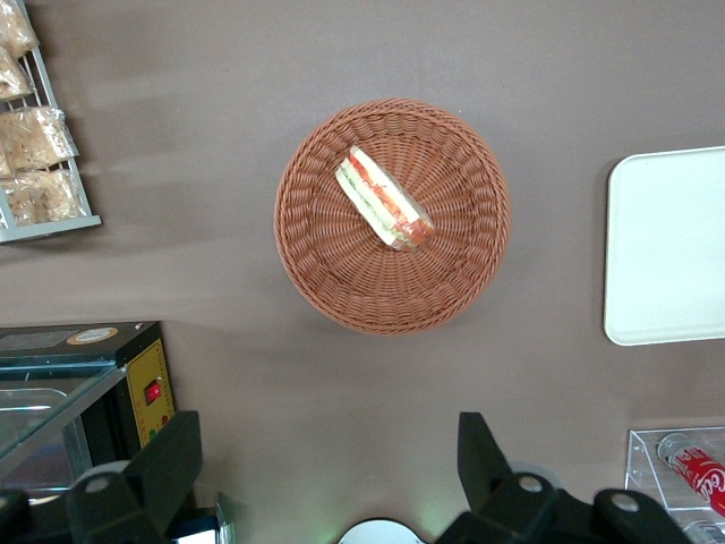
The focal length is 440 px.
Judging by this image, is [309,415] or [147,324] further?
[309,415]

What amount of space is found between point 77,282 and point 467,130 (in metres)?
0.581

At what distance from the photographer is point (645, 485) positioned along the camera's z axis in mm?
685

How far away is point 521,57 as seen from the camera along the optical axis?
21.58 inches

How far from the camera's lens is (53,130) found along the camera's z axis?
1.801ft

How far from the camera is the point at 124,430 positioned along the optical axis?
54.5 centimetres

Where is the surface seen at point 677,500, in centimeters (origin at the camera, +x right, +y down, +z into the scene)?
(48.8, 34.8, 68.4)

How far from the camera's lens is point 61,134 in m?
0.554

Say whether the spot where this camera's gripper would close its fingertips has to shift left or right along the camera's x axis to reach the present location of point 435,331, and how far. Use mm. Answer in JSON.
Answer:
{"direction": "right", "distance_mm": 114}

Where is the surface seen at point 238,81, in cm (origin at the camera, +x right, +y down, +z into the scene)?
(-16.4, -25.4, 56.5)

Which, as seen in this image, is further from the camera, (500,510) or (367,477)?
(367,477)

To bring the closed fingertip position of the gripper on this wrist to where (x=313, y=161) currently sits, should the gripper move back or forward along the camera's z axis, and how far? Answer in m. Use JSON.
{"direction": "forward", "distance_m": 0.385}

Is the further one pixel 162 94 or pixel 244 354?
pixel 244 354

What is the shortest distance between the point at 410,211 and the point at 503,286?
0.729 feet

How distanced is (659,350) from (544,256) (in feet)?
0.747

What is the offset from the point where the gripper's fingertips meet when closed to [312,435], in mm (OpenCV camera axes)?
(-72, 194, 523)

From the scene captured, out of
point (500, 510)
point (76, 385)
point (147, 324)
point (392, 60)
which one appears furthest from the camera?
point (147, 324)

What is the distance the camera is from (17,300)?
0.646m

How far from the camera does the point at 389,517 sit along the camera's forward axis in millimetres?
720

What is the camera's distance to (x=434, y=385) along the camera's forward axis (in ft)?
2.165

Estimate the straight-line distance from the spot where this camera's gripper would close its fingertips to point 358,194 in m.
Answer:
0.385

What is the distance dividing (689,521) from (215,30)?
99.4 cm

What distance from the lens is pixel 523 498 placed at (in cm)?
9.9

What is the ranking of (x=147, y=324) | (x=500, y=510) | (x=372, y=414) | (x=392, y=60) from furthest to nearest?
(x=372, y=414), (x=147, y=324), (x=392, y=60), (x=500, y=510)

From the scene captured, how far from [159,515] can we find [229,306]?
54.0 centimetres

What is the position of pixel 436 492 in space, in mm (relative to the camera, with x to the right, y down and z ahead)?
(114, 345, 704)

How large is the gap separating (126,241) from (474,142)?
491 mm
